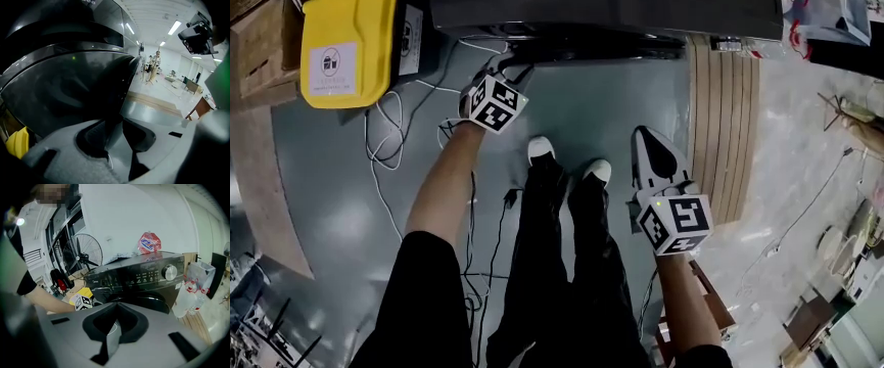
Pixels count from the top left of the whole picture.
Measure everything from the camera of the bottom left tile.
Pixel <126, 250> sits 883 mm from the camera.
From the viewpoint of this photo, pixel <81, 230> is 1137 mm away.
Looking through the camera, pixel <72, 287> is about 2424 mm away.
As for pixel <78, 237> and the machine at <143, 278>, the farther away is pixel <78, 237>.
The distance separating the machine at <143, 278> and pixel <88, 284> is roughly 344 mm.
